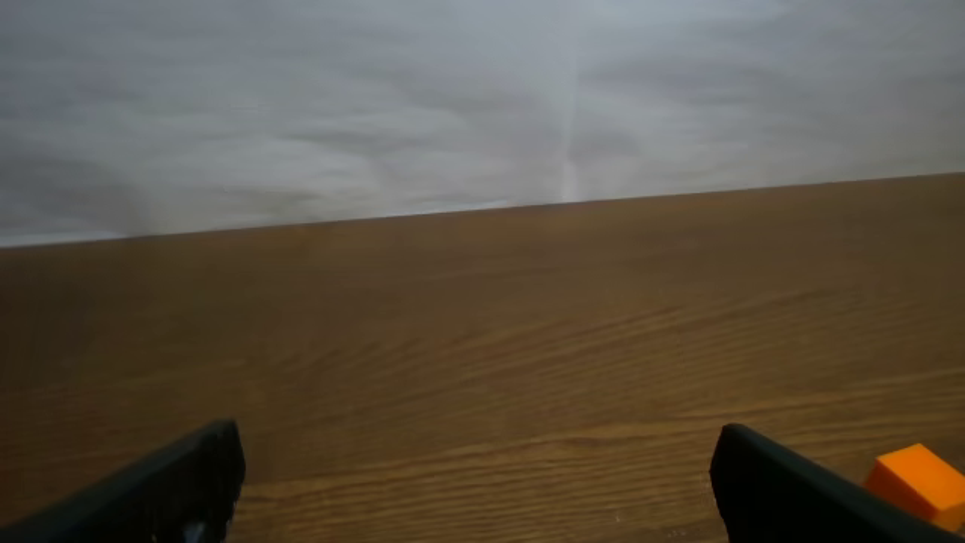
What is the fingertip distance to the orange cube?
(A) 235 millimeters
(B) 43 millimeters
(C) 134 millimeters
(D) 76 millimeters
(A) 235 millimeters
